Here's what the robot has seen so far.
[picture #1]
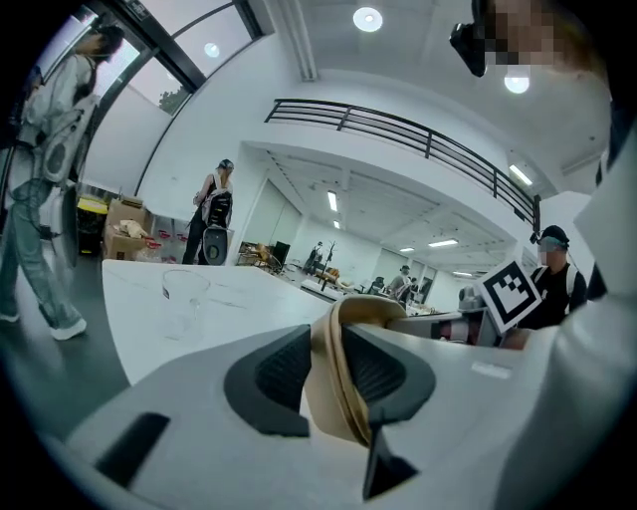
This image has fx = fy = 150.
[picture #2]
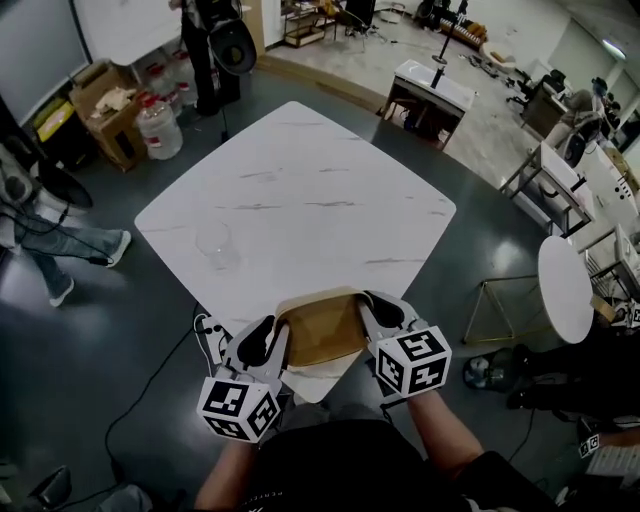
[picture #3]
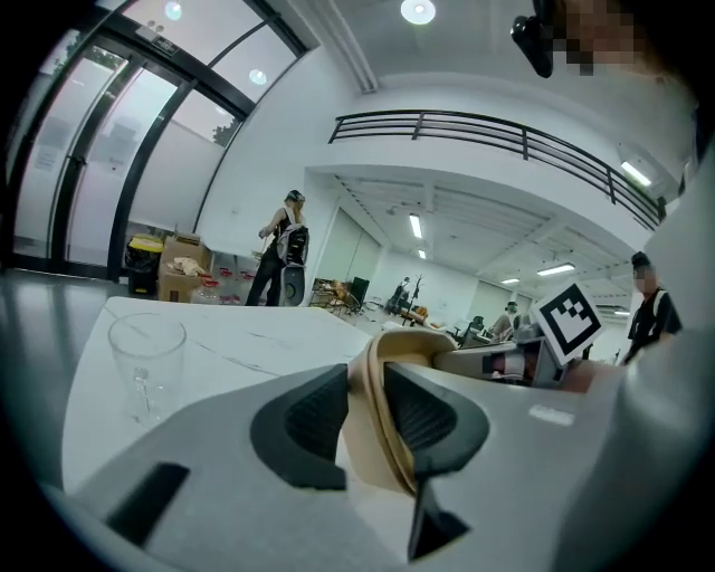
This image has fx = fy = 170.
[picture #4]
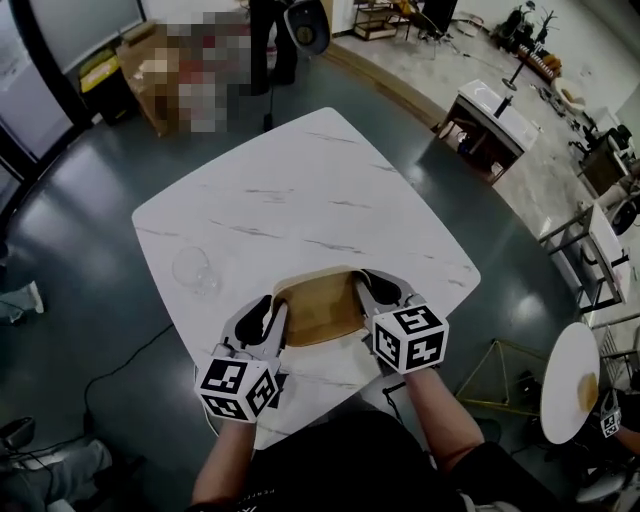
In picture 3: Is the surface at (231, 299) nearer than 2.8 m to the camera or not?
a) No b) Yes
b)
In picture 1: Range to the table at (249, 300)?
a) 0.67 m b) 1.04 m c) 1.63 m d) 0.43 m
d)
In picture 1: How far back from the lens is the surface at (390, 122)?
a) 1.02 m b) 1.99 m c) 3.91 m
b)
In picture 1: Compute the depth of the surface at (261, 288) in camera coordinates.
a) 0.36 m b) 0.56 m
b)
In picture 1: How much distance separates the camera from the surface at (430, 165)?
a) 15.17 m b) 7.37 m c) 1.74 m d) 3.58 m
c)
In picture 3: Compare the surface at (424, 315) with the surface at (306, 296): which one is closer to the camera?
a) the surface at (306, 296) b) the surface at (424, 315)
a)
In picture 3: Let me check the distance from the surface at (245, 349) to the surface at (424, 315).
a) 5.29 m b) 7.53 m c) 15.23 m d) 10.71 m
a)
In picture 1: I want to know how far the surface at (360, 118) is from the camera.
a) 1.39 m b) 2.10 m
b)
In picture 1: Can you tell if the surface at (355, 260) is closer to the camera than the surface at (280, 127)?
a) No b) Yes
a)
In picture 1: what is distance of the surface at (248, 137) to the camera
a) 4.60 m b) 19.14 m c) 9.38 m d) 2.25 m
d)
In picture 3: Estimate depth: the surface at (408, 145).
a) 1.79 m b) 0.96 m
a)
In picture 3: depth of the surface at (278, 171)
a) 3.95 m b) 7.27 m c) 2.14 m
c)
